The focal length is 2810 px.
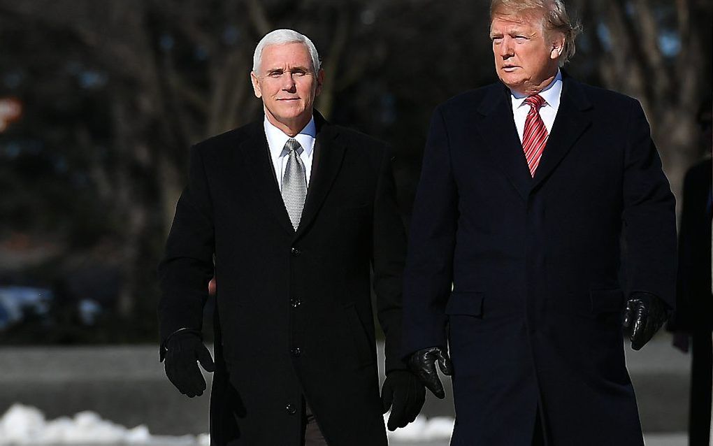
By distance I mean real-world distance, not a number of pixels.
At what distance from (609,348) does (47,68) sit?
49.4 metres

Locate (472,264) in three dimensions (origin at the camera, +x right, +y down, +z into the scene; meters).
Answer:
(0.34, 0.12, 8.11)

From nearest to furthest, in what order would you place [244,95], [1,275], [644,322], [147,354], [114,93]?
[644,322], [147,354], [244,95], [114,93], [1,275]

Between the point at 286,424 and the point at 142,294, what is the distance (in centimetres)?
2765

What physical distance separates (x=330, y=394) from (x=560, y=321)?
42.0 inches

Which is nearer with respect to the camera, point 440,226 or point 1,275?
point 440,226

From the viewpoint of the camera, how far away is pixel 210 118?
1240 inches

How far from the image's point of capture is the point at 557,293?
790cm

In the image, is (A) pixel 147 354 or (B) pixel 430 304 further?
(A) pixel 147 354

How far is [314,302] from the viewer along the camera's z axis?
877 cm

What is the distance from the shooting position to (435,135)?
840cm

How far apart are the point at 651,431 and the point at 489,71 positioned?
23977 millimetres

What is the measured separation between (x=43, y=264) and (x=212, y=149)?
5255cm

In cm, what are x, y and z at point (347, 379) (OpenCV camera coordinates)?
(-3, 49, 879)

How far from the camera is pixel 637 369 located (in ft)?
63.5

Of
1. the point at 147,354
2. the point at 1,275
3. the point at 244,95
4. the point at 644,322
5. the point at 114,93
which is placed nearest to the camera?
the point at 644,322

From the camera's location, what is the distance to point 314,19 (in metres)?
31.7

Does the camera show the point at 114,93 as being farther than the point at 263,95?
Yes

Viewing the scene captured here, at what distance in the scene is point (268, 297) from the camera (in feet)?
28.7

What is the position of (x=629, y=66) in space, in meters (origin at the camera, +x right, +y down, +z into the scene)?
(2.67, -1.54, 27.47)

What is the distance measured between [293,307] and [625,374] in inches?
45.7

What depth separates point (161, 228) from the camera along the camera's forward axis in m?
44.8

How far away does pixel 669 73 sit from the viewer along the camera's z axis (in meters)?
27.7
